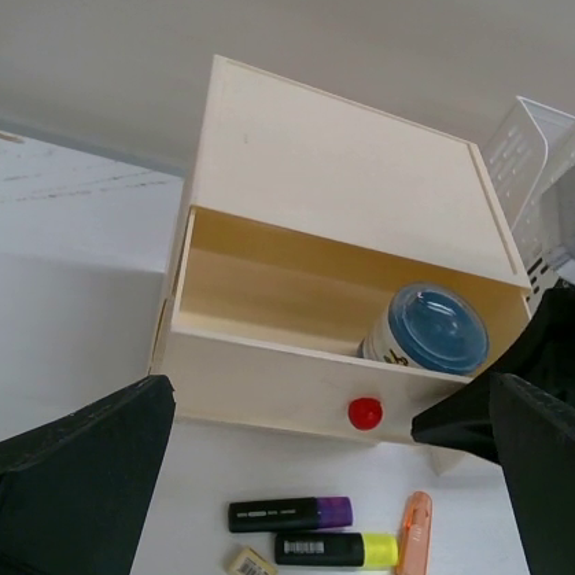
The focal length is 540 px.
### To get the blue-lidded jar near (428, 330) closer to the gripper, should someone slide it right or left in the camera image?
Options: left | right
left

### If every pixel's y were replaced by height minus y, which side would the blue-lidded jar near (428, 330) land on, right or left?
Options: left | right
right

